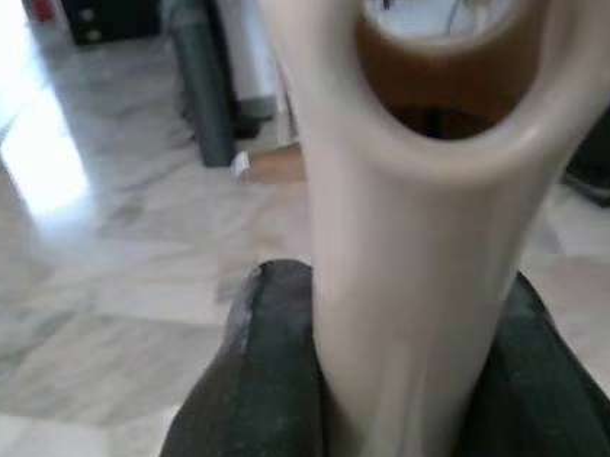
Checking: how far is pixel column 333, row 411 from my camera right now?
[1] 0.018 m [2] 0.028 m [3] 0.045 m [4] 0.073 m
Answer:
[4]
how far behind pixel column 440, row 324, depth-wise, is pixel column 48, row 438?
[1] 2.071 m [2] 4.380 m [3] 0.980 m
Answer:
[3]
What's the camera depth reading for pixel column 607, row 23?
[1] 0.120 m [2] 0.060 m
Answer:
[2]
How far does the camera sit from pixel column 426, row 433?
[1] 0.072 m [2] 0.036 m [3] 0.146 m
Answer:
[1]
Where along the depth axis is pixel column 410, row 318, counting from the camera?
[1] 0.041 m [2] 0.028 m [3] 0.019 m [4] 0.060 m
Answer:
[4]
